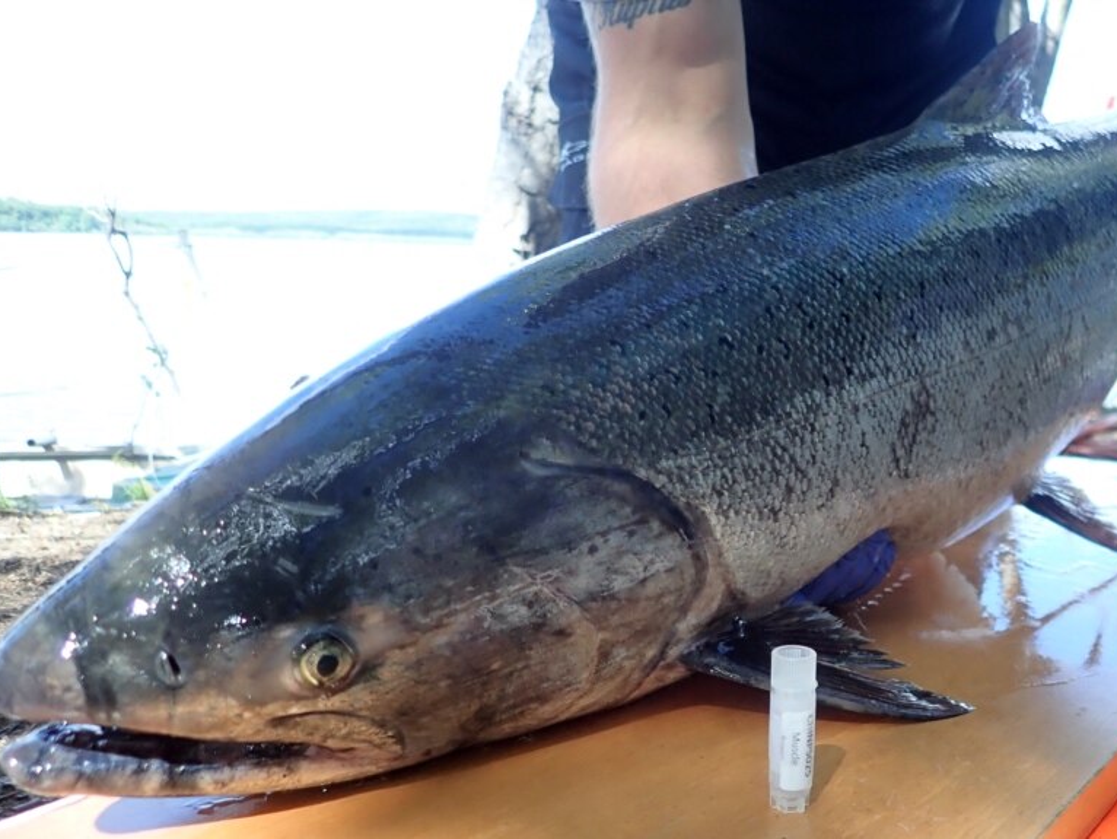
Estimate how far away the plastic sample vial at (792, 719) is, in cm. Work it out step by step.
Opposite edges: (794, 644), (789, 813)
True size ≈ 4.9 cm
Size in the image = √((794 - 789)² + (813 - 644)²) = 169 px
Focal length ≈ 1080 px
Depth = focal length · true size / size in the image = 1080 · 4.9 / 169 = 31.3 cm
